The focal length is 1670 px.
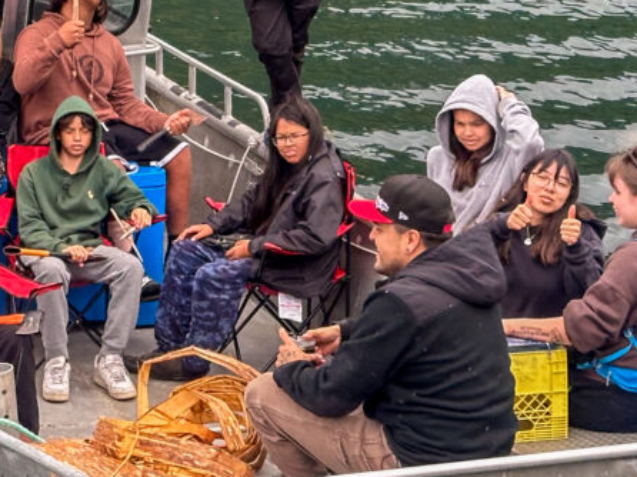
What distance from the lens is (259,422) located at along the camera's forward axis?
6.95 metres

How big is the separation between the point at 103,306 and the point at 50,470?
3002mm

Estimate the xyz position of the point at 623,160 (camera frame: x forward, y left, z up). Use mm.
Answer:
(7089, -1273, 328)

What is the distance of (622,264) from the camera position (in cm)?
702

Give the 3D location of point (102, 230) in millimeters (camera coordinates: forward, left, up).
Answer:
(8874, 1152, 40)

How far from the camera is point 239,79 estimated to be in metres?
15.1

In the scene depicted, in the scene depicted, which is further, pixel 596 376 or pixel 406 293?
pixel 596 376

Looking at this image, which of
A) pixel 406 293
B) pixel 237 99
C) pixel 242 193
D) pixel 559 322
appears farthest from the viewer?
pixel 237 99

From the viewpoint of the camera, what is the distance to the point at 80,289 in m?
8.93

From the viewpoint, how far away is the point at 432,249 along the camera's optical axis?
634 centimetres

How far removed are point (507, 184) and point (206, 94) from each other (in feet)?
25.6

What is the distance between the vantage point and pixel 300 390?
665cm

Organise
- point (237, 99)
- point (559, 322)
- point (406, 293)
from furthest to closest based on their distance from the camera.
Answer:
point (237, 99)
point (559, 322)
point (406, 293)

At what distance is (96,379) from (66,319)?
40cm

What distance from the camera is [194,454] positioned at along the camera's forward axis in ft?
22.8

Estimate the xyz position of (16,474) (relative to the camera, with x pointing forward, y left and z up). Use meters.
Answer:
(6.43, 1.16, -0.91)

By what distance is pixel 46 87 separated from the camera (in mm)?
9200

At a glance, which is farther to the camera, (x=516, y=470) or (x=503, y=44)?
(x=503, y=44)

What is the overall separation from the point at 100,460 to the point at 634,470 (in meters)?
2.12

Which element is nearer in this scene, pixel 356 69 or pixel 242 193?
pixel 242 193

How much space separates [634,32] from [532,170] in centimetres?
959

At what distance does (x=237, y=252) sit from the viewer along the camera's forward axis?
8489mm

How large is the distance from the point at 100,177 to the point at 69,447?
218 cm
